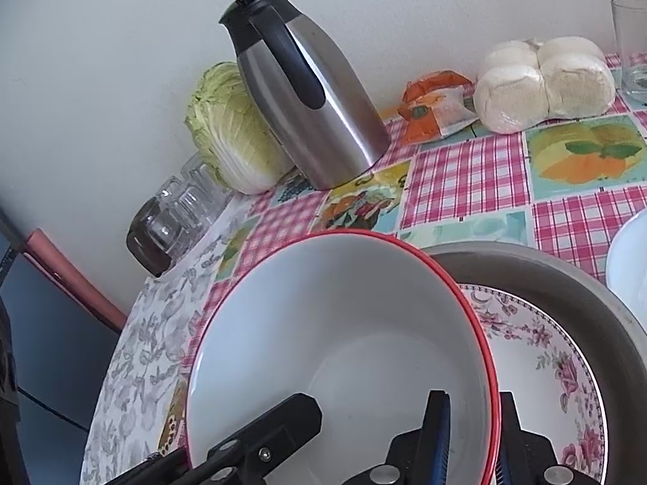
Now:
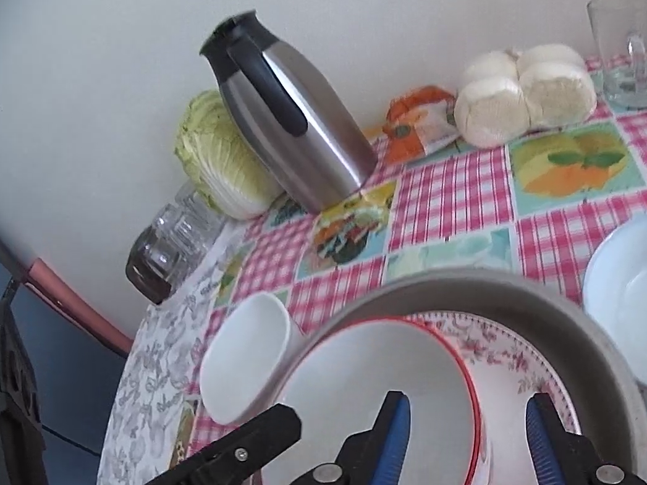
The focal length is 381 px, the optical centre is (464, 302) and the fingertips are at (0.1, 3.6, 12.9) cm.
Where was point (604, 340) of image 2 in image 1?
[628, 317]
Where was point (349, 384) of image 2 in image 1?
[358, 355]
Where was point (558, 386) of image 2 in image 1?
[582, 360]
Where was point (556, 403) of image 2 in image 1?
[576, 379]
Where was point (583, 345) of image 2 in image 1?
[606, 321]
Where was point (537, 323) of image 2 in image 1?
[559, 298]
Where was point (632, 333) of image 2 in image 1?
out of view
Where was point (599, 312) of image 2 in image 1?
[621, 292]
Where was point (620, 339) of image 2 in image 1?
[642, 318]
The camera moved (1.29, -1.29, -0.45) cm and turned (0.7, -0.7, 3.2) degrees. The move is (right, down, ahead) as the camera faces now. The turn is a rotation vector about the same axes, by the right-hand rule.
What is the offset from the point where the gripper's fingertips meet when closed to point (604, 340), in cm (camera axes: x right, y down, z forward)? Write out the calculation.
Match in image 1: (628, 317)
Lens distortion: too large to triangulate
Depth by eye ≈ 16.6 cm
Right of the camera ≈ 6.5 cm
Down from the camera ≈ 1.8 cm
Offset = (right, down, depth) − fingertips = (6.5, 1.8, 16.6) − (0.1, 3.6, 12.9) = (6.4, -1.8, 3.7) cm
Between the fingers? no
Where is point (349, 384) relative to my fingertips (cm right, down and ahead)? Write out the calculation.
Match in image 1: (358, 355)
Lens distortion: too large to triangulate
Depth by eye ≈ 19.1 cm
Right of the camera ≈ -6.0 cm
Down from the camera ≈ 4.3 cm
Offset = (right, down, depth) − fingertips = (-6.0, 4.3, 19.1) − (0.1, 3.6, 12.9) = (-6.1, 0.7, 6.2) cm
Between the fingers? no
